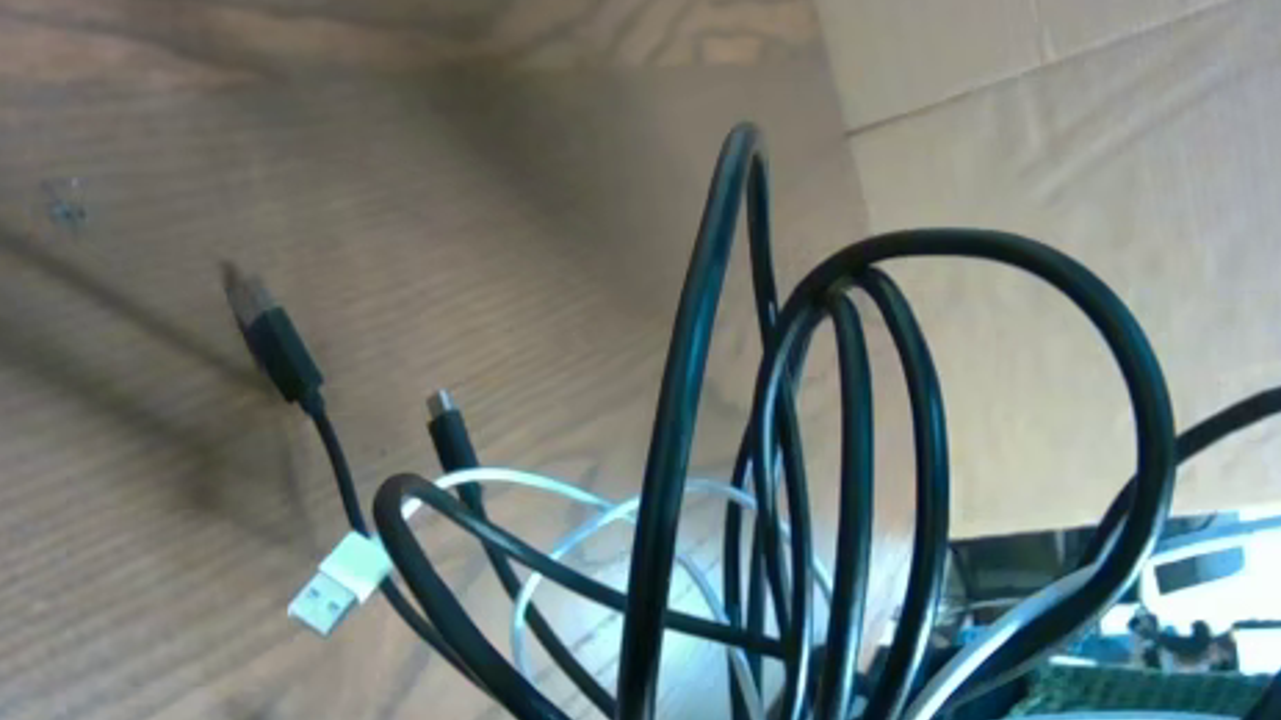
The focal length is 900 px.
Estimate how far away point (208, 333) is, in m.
0.269
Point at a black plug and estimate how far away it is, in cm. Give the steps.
Pixel: (269, 333)
Opposite edges: (230, 264), (315, 414)
Span in pixels = sqrt((315 - 230)^2 + (414 - 264)^2) = 172 px
True span: about 5.3 cm
Distance from the camera = focal length * true span / span in pixels = 900 * 5.3 / 172 = 27.7 cm
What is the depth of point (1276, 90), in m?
0.665
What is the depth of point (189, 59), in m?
0.275
